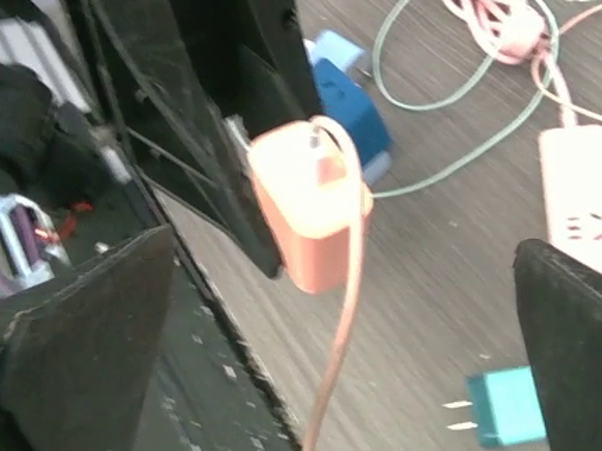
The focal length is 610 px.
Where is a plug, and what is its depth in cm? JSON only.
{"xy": [303, 186], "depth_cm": 18.8}
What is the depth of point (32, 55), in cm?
65.3
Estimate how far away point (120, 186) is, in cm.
53.6
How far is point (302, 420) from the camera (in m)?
0.412
